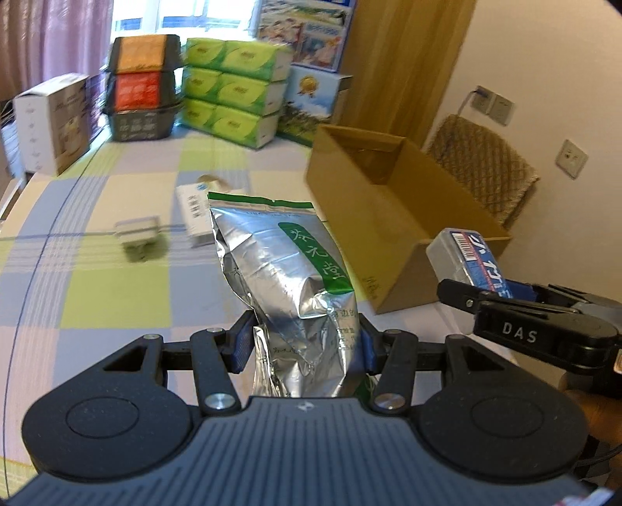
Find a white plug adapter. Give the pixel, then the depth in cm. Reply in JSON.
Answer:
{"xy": [137, 230], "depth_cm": 32.4}

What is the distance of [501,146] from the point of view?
70.7 cm

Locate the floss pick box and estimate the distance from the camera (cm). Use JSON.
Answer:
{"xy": [470, 256], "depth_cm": 19.8}

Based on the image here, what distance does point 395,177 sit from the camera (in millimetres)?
625

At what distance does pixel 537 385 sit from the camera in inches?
2.05

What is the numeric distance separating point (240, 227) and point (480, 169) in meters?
0.895

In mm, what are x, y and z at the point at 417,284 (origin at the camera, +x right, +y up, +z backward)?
(141, -47, -348)

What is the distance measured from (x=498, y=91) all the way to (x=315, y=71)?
2.079 ft

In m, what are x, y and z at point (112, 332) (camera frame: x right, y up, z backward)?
(-0.216, -0.095, -0.263)

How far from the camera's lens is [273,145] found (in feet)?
2.264

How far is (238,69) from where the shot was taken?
21.34 inches

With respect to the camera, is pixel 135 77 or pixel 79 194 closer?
pixel 79 194

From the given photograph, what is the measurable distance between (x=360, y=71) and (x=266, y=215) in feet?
2.672

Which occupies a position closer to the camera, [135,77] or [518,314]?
[518,314]

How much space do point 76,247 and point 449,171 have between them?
1041 millimetres

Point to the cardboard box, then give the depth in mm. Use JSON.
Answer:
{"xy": [373, 202], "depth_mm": 359}

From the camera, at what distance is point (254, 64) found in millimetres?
525

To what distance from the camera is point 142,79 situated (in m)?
0.481

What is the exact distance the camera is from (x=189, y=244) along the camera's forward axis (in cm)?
39.3

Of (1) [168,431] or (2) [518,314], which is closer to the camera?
(1) [168,431]

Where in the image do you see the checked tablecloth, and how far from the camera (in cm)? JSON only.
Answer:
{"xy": [97, 272], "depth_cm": 31.3}

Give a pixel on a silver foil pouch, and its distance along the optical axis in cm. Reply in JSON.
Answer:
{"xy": [288, 272], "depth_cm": 13.4}
